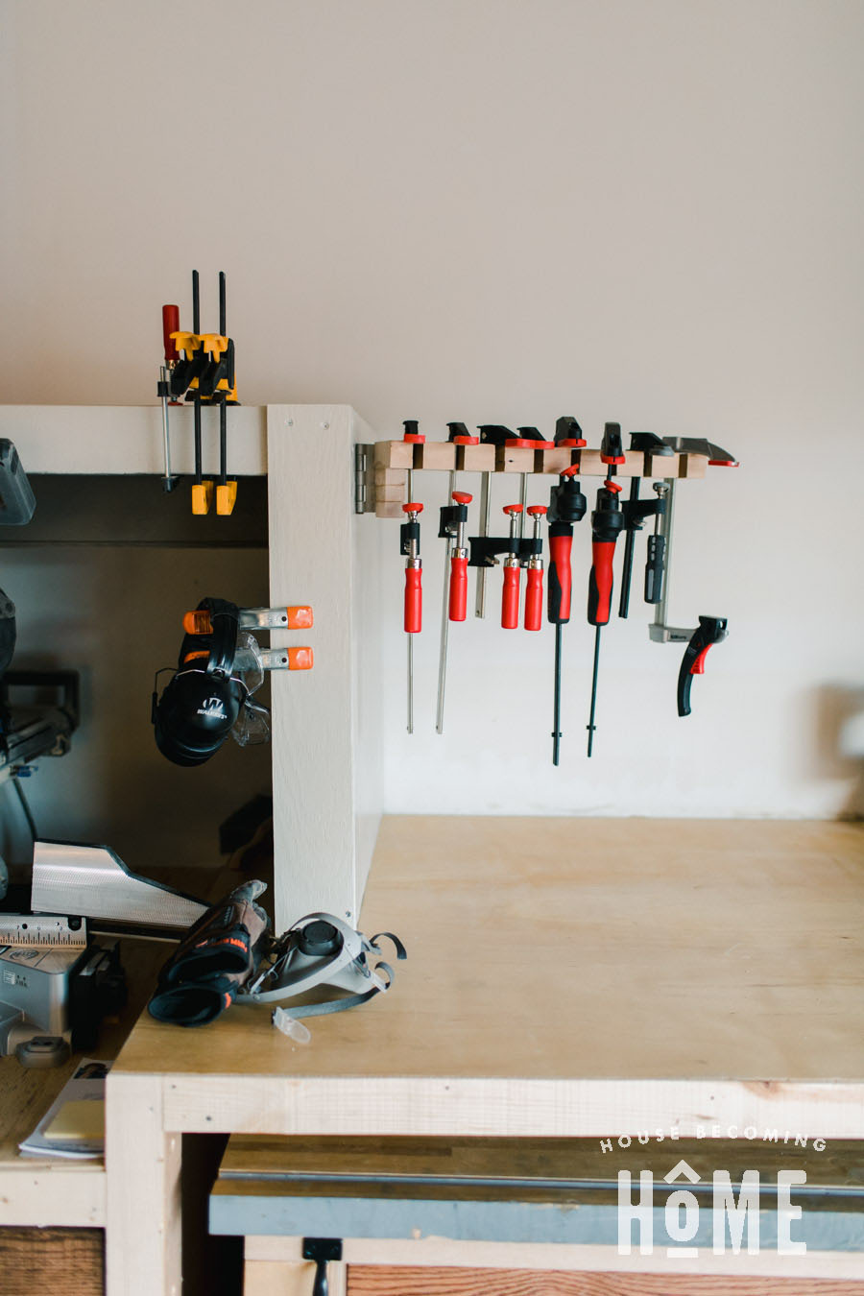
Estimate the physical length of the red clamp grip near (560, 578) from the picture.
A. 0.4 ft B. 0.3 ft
A
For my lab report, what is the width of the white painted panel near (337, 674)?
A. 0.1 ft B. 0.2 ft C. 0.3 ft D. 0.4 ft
D
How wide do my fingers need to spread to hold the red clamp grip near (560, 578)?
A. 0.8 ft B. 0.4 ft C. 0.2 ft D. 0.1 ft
D
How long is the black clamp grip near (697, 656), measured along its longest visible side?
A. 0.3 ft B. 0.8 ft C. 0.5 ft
C
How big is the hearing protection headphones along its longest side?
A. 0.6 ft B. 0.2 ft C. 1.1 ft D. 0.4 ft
A
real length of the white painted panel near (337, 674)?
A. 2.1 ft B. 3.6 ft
A
